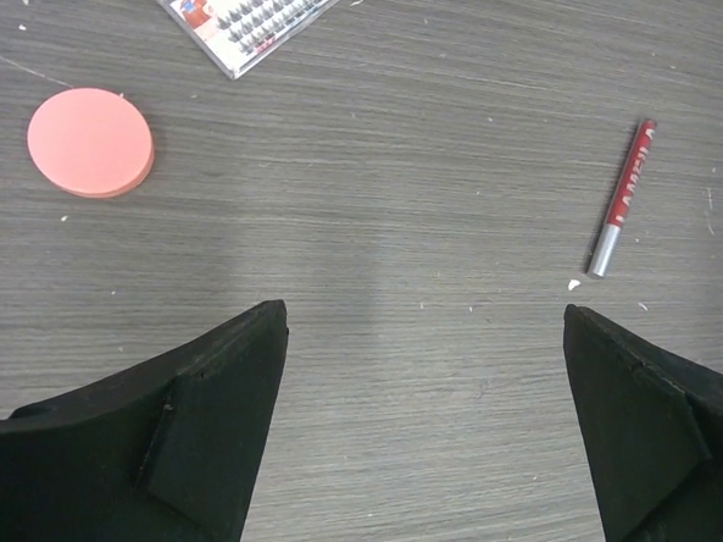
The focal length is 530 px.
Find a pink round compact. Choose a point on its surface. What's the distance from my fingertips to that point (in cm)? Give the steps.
Where the fingertips would meet: at (423, 316), depth ≈ 14.9 cm
Pink round compact: at (89, 138), depth ≈ 26.5 cm
Forward = object depth − fingertip depth = 26.5 − 14.9 = 11.6 cm
Right of the fingertips ≈ -17.2 cm
Down from the fingertips ≈ -7.6 cm
Distance = √(forward² + right² + down²) = √(11.6² + (-17.2)² + (-7.6)²) = 22.1 cm
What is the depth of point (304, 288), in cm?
31.3
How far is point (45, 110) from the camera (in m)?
0.259
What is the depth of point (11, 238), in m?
0.264
